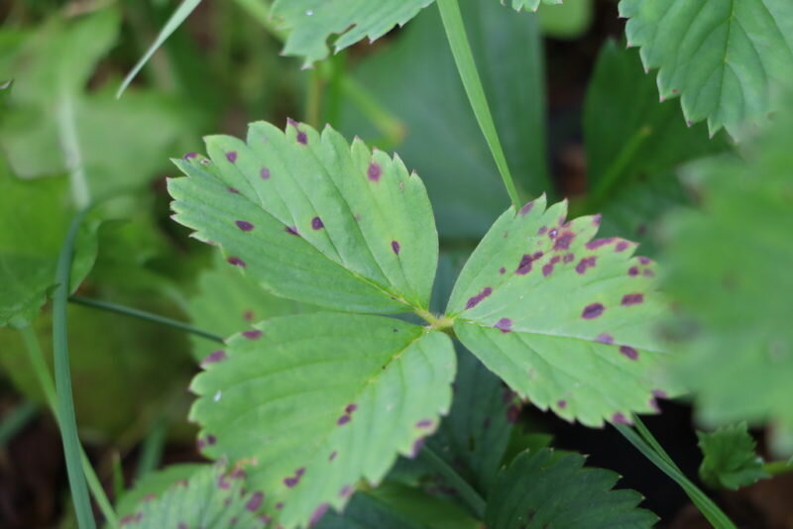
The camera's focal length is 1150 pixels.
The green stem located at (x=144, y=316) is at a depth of 195 millimetres.
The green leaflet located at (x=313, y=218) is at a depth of 182 millimetres.
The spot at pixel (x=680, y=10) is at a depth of 192 millimetres.
